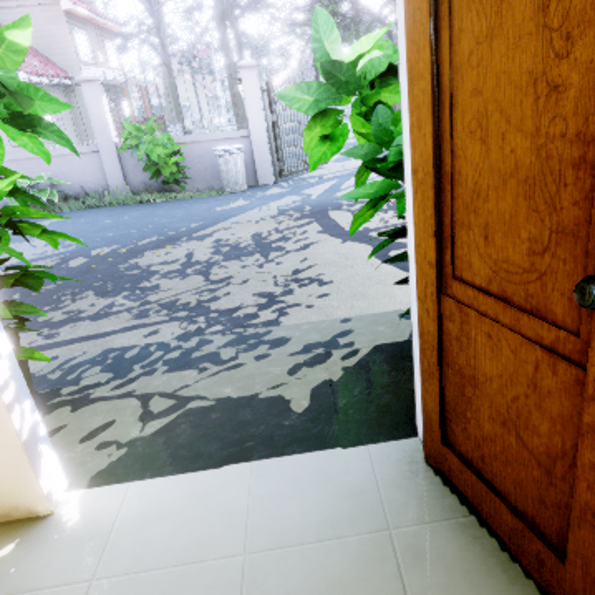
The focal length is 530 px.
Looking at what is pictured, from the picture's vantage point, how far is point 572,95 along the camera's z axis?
105 centimetres

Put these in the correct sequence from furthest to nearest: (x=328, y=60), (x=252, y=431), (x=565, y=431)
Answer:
1. (x=328, y=60)
2. (x=252, y=431)
3. (x=565, y=431)

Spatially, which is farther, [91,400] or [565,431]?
[91,400]

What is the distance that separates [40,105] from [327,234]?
4791 mm

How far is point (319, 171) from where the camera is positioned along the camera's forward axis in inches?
568

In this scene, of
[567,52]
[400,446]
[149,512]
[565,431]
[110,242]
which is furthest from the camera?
[110,242]

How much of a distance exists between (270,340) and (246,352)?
8.9 inches

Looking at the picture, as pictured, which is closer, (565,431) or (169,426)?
(565,431)

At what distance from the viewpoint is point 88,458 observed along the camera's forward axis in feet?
8.09

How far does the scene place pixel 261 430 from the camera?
2.47 m

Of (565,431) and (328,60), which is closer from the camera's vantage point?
(565,431)

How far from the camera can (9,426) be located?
2.00m

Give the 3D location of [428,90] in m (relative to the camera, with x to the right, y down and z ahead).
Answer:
(0.38, -0.57, 1.51)

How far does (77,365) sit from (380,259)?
341cm

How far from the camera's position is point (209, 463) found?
2.28 m

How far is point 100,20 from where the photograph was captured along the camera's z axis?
3067 centimetres

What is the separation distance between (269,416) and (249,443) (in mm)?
218

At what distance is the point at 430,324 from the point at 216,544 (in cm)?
107

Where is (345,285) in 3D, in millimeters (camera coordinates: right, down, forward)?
(511, -101, 5364)

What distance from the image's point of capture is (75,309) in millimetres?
5754

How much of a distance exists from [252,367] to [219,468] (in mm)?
929

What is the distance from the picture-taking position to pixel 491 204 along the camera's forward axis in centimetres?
138

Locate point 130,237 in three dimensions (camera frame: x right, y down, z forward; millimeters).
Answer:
(-2564, -889, 8893)
